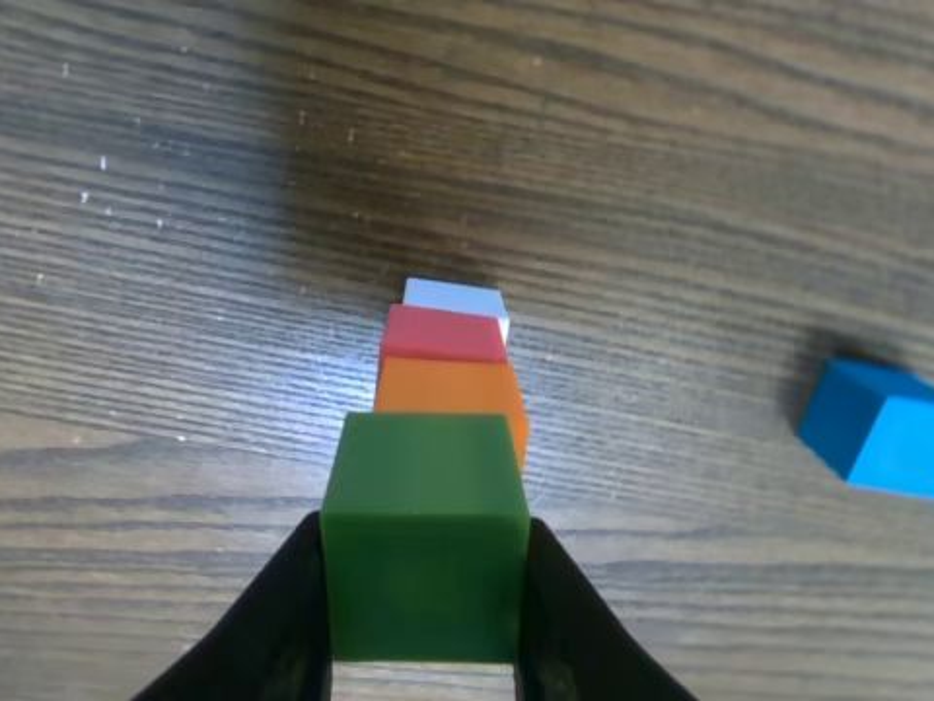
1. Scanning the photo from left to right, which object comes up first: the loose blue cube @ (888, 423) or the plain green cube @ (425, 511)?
The plain green cube
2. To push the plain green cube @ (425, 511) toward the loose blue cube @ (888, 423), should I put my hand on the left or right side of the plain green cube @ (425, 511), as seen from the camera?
Left
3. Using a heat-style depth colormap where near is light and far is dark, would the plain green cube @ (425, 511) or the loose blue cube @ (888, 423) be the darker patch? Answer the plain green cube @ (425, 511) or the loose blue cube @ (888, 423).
The loose blue cube
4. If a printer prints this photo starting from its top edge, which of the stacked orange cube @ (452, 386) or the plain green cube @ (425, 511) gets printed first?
The stacked orange cube
